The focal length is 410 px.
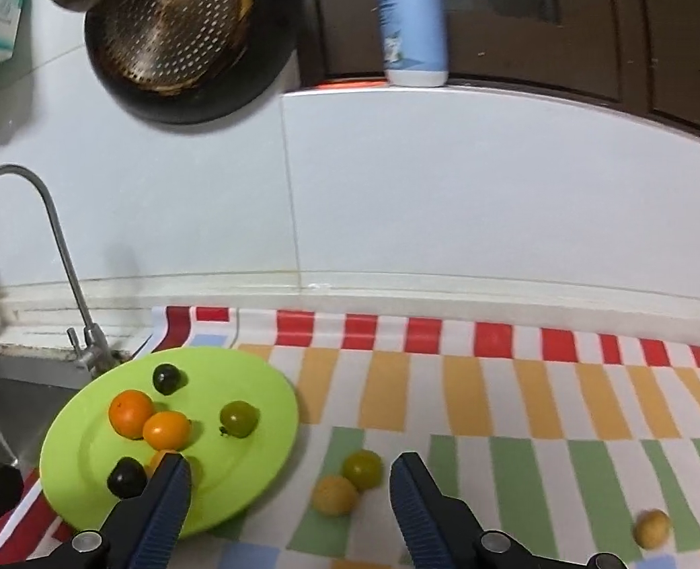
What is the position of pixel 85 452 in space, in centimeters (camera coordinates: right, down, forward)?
(-21.3, 13.1, 26.5)

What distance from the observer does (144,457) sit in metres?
0.270

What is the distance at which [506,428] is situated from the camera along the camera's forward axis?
0.305 m

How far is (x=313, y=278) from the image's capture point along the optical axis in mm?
438

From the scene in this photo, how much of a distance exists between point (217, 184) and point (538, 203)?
12.58 inches

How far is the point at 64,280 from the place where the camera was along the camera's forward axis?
47.6 centimetres

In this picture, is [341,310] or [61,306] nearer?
[341,310]

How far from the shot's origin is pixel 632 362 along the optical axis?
37.2cm

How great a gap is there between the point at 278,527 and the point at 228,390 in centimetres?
14.3

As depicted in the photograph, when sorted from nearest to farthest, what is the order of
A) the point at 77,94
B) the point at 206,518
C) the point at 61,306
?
the point at 206,518 → the point at 77,94 → the point at 61,306

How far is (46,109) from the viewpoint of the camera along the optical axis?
1.202 ft

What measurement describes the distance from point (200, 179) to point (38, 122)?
24.0 cm

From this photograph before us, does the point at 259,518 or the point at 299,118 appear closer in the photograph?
the point at 259,518

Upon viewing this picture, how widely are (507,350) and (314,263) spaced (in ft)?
0.713

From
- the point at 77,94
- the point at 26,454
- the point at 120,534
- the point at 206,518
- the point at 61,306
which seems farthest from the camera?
the point at 61,306

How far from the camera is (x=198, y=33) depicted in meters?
0.294

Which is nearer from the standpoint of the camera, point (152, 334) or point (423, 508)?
point (423, 508)

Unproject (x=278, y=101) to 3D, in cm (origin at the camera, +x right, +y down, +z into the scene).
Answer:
(-6.1, -17.4, 35.9)

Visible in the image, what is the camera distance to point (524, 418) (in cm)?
31.3

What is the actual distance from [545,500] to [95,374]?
45.5cm

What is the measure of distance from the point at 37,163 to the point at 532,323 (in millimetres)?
610

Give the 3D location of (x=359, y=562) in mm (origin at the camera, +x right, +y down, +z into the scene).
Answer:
(11, 161, 204)

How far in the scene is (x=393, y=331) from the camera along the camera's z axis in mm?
419
